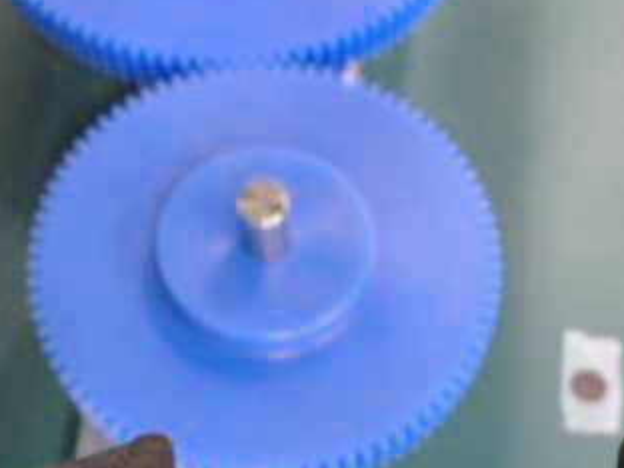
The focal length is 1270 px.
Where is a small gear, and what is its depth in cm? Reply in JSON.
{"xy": [143, 11], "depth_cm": 36.5}
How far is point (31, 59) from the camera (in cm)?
42.0
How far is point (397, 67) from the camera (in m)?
0.428
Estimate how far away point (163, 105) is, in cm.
35.0
